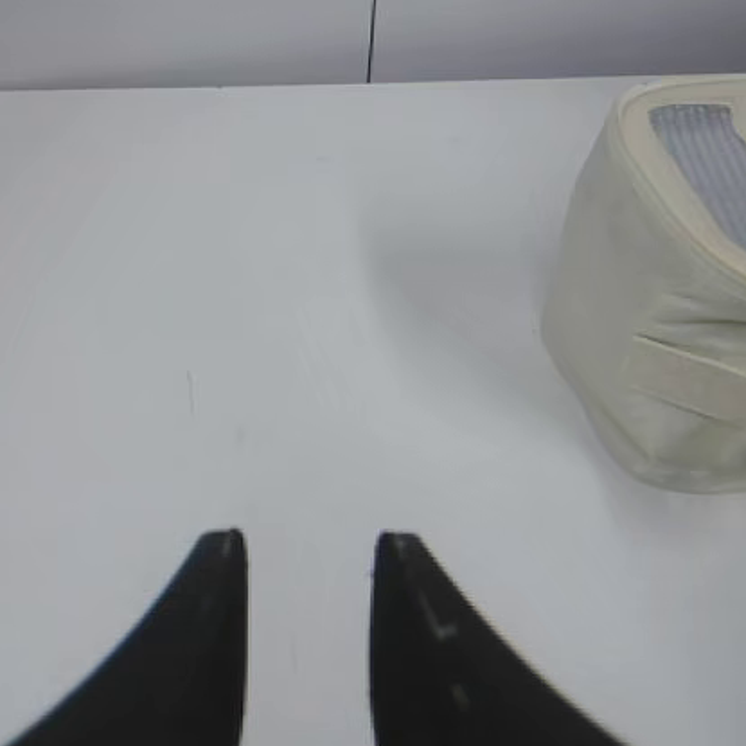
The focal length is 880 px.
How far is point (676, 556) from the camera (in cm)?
41.4
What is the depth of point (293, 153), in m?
0.655
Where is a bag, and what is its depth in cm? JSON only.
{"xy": [719, 295], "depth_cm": 35.9}
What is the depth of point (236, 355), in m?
0.506
